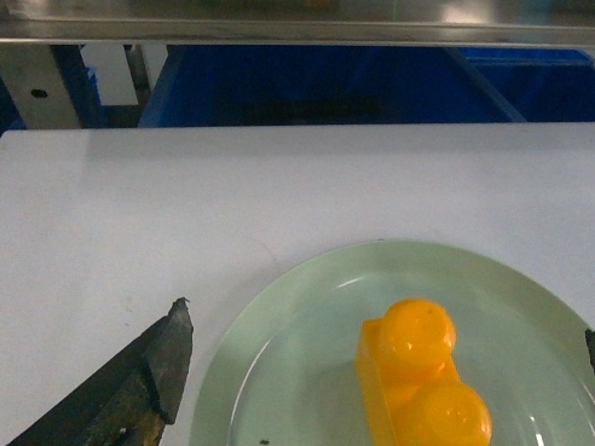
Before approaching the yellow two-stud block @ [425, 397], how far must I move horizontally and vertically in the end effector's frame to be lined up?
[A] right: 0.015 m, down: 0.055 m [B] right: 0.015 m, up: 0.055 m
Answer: [A] right: 0.015 m, down: 0.055 m
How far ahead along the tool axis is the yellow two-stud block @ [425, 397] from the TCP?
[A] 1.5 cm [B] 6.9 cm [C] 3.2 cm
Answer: [C] 3.2 cm
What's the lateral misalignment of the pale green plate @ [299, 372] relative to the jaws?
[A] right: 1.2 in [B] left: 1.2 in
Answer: [B] left: 1.2 in
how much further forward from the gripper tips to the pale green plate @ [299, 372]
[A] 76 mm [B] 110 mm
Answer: [A] 76 mm
